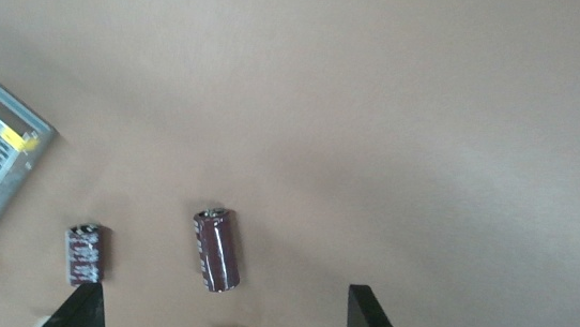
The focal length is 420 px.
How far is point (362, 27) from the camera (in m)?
0.32
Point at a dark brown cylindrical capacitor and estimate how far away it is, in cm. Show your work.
Position in the image: (213, 236)
Endpoints: (211, 209), (222, 291)
Span in the image = √((222 − 211)² + (291 − 209)²) = 83 px
Physical span ≈ 6.6 cm
Depth = focal length × physical span ÷ span in the image = 420 × 6.6 ÷ 83 = 33.4 cm
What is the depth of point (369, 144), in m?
0.33
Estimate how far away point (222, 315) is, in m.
0.36
